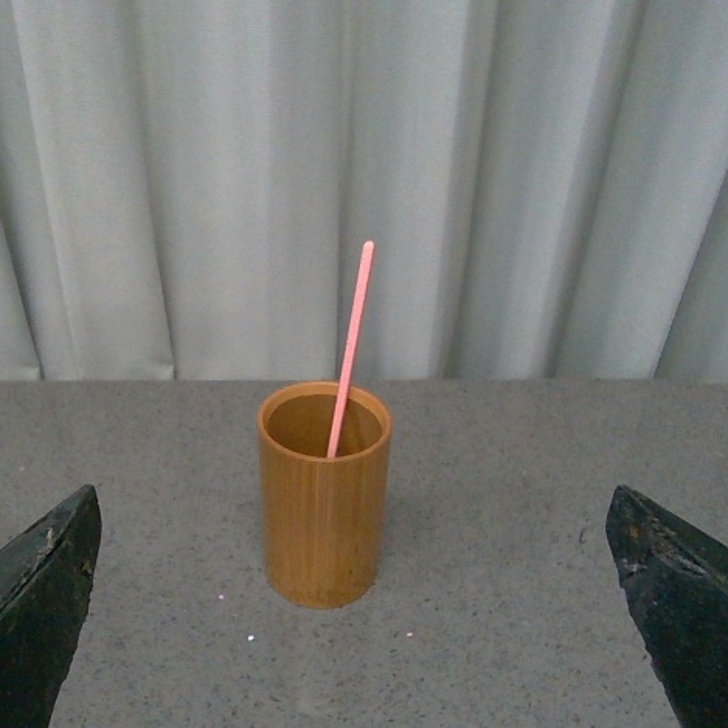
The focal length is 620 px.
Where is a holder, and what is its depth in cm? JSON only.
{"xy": [323, 520], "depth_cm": 36.8}
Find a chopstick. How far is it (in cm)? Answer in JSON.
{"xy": [350, 348], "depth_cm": 39.9}
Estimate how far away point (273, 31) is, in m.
0.478
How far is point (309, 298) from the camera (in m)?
0.611
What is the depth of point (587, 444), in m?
0.564
